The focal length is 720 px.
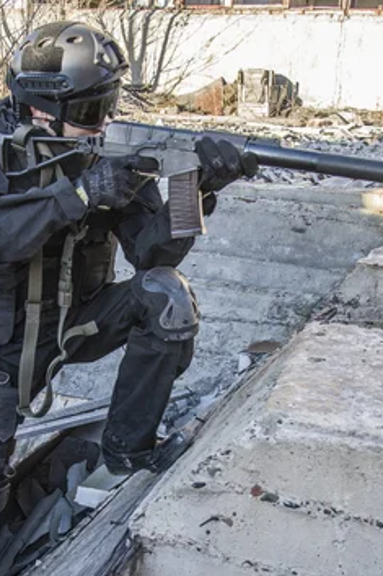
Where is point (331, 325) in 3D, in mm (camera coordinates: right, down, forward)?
(485, 131, 2505)

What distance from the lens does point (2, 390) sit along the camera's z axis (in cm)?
258

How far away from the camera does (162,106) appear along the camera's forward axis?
11822 millimetres

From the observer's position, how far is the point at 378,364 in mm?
2111

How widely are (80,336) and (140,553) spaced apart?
1.07m

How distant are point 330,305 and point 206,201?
75cm

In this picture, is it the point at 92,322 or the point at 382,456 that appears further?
the point at 92,322

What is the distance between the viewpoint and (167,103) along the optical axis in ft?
39.8

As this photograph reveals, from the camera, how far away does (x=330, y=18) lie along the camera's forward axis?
12.3m

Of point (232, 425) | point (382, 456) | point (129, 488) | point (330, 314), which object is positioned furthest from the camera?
point (330, 314)

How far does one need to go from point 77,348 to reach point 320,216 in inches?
75.7

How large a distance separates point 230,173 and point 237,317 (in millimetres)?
1431

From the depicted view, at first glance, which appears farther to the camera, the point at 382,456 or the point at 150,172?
the point at 150,172

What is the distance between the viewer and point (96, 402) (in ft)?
11.4

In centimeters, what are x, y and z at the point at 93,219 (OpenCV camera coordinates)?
(-36, -25, 269)

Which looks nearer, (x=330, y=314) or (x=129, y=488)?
(x=129, y=488)

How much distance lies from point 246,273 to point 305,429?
94.1 inches

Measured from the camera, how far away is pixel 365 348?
2249 mm

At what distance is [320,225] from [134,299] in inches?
72.2

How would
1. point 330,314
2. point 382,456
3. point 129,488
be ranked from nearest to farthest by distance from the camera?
point 382,456 < point 129,488 < point 330,314

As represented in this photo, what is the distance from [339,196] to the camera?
4186mm

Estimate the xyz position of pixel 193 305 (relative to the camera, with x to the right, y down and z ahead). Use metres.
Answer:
(0.01, 0.06, 2.53)

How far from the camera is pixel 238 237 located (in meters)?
4.18
